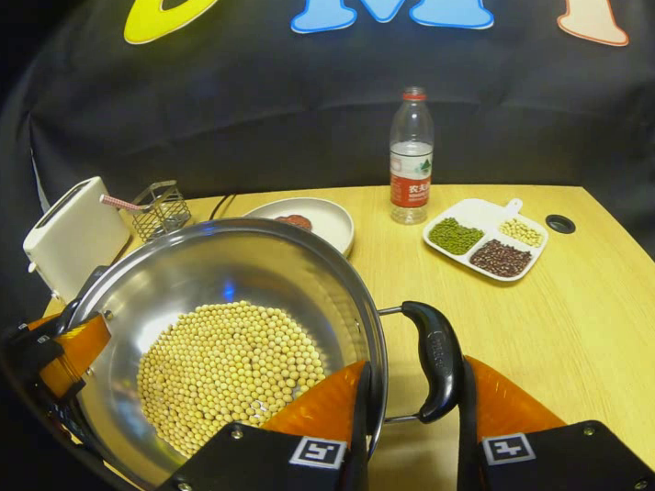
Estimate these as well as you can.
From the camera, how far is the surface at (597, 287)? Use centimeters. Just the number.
24.6
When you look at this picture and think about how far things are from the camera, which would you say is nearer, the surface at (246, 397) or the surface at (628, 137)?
surface at (246, 397)
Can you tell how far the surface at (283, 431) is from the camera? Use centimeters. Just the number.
7.9
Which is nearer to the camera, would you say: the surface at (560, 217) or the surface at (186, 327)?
surface at (186, 327)
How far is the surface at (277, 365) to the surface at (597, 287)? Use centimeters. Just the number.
37.4
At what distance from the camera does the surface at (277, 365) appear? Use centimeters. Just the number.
19.7
